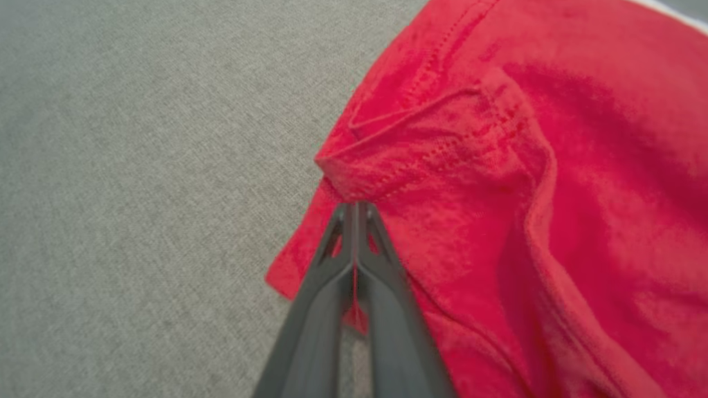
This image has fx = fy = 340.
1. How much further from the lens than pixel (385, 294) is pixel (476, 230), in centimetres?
2.1cm
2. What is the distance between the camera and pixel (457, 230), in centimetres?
9.6cm
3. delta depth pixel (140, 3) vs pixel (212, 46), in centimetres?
3.6cm
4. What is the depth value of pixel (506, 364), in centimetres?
8.7cm
